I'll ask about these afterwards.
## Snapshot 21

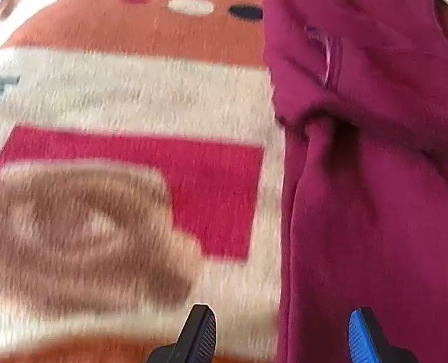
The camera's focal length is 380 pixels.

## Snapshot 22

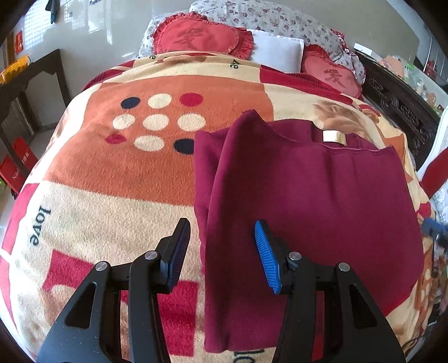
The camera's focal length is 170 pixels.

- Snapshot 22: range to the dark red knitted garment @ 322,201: 0.16 m
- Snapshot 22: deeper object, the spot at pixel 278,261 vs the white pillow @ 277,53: The white pillow @ 277,53
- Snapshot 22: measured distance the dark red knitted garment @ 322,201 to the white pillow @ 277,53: 0.71 m
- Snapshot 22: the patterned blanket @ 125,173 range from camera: 0.18 m
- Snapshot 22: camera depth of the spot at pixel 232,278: 0.12 m
